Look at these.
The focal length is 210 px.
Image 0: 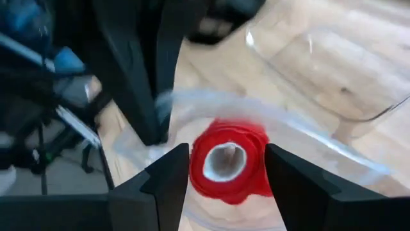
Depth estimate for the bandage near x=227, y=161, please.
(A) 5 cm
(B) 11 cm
B

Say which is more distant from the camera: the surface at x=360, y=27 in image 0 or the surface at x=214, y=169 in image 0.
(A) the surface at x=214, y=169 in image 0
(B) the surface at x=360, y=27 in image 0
B

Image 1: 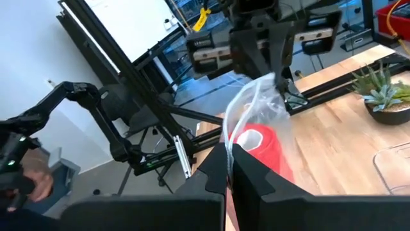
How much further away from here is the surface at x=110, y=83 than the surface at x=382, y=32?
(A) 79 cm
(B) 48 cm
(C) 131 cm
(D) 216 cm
A

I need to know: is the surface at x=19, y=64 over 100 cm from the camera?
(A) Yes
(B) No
A

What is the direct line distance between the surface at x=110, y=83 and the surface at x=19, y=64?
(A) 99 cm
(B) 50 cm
A

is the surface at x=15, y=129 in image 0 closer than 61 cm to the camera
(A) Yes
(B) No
B

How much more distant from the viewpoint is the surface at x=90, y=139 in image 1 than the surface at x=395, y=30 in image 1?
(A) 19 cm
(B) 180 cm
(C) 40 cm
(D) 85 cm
D

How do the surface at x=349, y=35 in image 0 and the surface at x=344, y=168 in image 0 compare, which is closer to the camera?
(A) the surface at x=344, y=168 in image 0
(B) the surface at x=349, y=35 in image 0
A

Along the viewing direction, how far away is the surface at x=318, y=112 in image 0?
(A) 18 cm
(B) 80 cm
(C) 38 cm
C

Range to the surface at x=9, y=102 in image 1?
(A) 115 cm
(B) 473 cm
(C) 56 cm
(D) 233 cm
D

